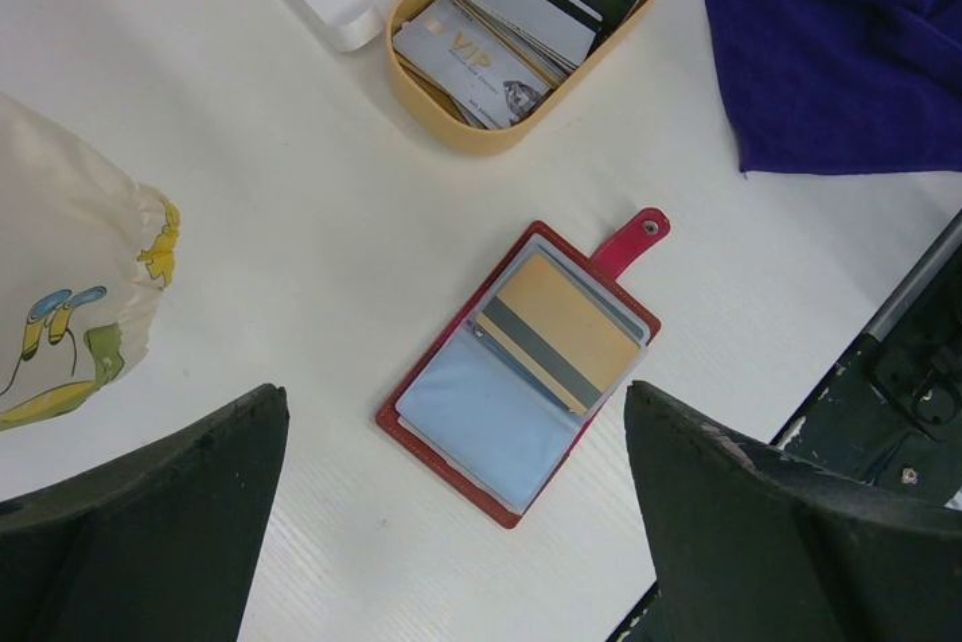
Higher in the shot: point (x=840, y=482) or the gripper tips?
The gripper tips.
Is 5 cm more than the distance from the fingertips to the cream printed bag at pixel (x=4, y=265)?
No.
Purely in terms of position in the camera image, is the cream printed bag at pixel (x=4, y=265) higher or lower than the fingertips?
Higher.
